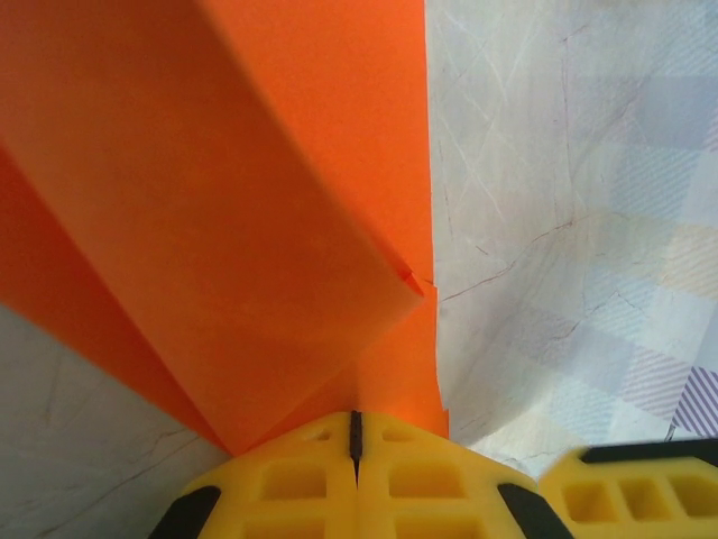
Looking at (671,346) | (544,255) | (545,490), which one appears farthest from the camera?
(671,346)

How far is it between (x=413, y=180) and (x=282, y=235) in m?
0.03

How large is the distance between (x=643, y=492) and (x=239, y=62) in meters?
0.13

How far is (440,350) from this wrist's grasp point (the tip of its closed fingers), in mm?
32

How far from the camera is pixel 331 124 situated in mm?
69

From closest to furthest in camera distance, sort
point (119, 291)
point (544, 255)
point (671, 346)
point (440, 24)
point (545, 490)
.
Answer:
1. point (119, 291)
2. point (440, 24)
3. point (545, 490)
4. point (544, 255)
5. point (671, 346)

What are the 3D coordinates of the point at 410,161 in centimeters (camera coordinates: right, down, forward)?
(1.1, -2.1, 8.3)

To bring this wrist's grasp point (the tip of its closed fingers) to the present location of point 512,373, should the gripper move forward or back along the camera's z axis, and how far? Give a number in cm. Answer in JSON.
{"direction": "forward", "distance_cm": 5.5}

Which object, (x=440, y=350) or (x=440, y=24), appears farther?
(x=440, y=350)

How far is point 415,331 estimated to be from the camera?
101 mm

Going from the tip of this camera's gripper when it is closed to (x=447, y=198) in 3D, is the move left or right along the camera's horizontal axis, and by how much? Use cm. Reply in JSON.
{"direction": "right", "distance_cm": 2.0}

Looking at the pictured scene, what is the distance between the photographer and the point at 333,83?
0.07 m

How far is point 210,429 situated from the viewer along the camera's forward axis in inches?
2.77

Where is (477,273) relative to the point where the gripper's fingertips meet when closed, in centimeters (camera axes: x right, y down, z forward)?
(3.1, -3.5, 2.0)

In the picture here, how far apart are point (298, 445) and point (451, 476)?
0.03 metres

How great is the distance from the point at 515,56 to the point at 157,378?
0.10 m

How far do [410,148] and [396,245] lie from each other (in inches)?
0.73

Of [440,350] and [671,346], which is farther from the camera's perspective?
[671,346]

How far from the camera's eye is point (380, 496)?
6.1 centimetres

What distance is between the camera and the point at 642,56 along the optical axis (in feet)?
0.48

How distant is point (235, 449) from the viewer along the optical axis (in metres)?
0.07

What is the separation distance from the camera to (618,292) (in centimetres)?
20.8

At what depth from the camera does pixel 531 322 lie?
146 millimetres

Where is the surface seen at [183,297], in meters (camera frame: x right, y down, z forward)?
(-0.023, 0.004, 0.061)

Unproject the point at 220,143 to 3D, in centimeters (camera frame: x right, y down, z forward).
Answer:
(-1.8, -1.7, 5.8)

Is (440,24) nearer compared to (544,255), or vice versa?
(440,24)

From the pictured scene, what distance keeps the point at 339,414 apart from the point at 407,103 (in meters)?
0.06
